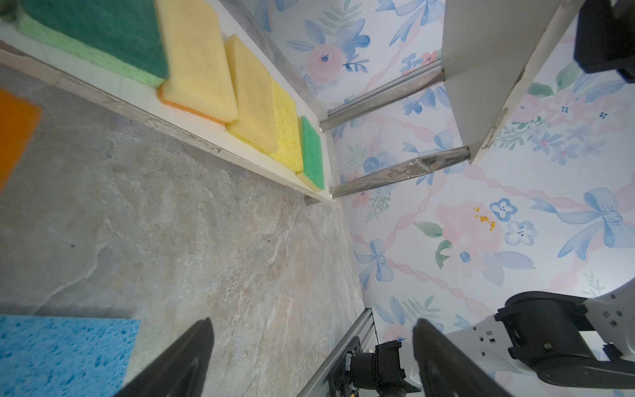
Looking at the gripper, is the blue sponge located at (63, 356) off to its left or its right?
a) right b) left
b
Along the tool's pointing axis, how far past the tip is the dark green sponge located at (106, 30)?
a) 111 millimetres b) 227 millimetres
a
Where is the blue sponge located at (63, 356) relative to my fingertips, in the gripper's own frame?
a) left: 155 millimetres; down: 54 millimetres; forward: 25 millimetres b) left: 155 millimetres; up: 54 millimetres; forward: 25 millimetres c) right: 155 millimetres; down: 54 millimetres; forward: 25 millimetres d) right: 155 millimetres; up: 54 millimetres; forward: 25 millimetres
a
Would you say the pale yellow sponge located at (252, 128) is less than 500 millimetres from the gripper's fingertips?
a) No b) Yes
b
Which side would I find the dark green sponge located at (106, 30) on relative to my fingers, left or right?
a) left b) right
a
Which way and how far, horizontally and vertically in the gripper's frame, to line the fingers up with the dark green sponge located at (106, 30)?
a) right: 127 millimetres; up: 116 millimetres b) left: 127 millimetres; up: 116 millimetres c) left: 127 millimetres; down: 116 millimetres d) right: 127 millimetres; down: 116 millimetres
b
